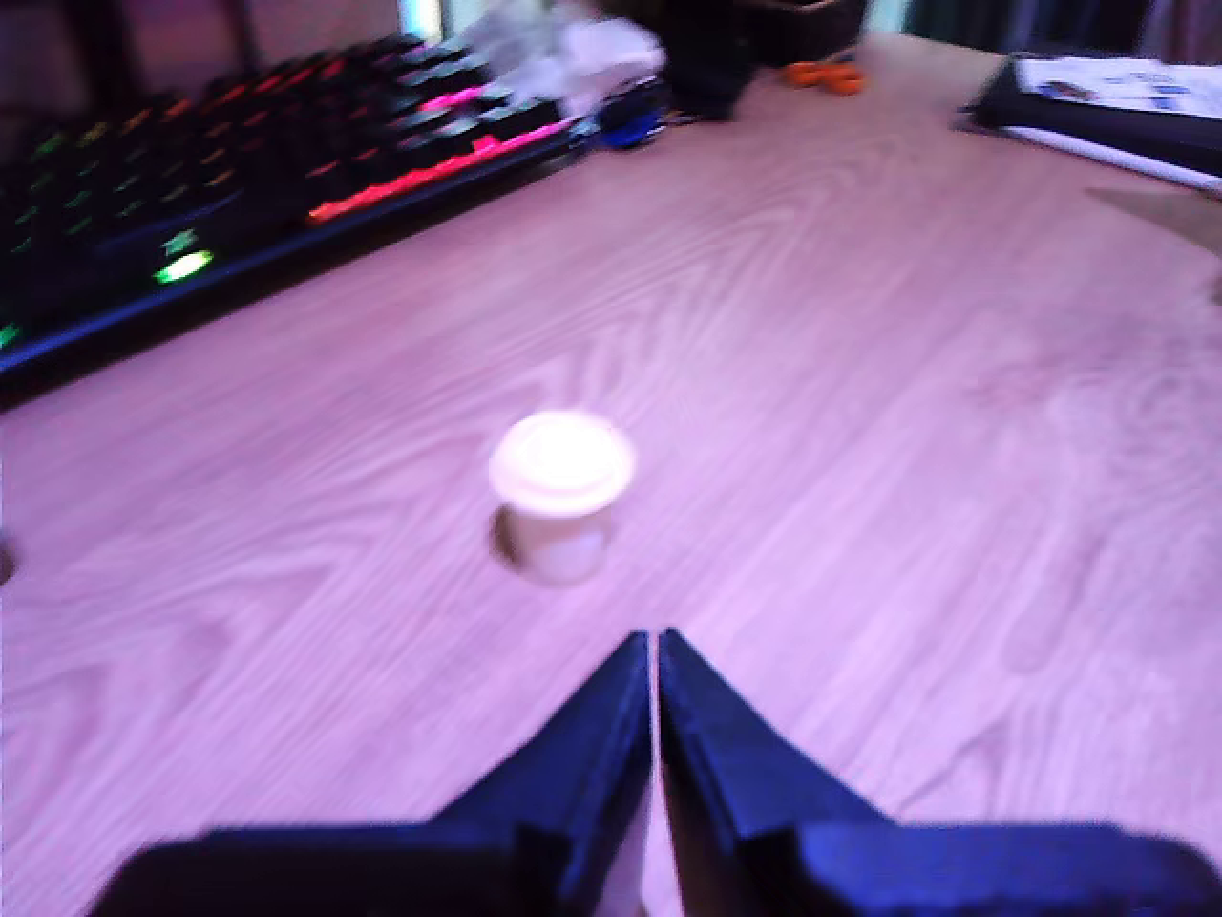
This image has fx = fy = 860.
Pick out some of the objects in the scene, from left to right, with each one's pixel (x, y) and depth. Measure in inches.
- black backlit keyboard: [109, 220]; 12.7 in
- small white cup: [556, 474]; 8.7 in
- white crumpled plastic bag: [571, 54]; 19.7 in
- orange object: [842, 79]; 22.4 in
- white paper: [1135, 85]; 20.7 in
- black notebook: [1173, 146]; 18.5 in

